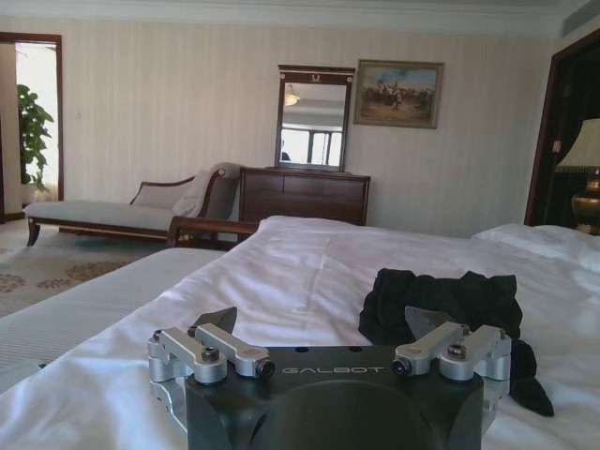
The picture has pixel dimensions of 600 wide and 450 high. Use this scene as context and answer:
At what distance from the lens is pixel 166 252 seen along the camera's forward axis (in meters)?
1.681

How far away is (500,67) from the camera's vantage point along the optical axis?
3.360 m

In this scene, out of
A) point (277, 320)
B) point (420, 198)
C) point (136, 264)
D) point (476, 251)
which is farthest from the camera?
point (420, 198)

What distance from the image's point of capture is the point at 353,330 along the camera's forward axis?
0.539 m

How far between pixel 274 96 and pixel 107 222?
193.6cm

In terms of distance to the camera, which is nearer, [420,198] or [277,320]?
[277,320]

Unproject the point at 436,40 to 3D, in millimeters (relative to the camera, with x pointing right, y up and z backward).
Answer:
(1247, 1753, -3385)

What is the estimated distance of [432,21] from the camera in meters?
3.364

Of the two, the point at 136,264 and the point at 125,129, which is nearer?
the point at 136,264

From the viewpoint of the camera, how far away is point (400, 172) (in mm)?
3586

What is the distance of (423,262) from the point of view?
41.59 inches

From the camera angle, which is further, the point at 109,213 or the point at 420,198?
the point at 420,198

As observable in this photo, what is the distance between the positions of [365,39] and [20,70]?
3833 millimetres

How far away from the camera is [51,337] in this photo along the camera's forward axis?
80.1 centimetres

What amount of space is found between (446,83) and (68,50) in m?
3.787

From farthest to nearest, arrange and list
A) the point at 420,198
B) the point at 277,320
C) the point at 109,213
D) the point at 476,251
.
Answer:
the point at 420,198 → the point at 109,213 → the point at 476,251 → the point at 277,320

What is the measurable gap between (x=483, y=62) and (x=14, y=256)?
4370mm

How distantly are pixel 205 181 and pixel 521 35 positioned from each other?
3108 millimetres

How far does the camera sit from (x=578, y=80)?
3.126 metres

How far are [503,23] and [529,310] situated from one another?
11.663ft

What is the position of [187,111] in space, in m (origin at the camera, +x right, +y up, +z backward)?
(-1.155, 1.204, -3.713)

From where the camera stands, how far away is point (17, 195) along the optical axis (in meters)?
4.320

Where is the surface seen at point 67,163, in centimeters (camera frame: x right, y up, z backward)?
(-250.0, 71.5, -392.1)
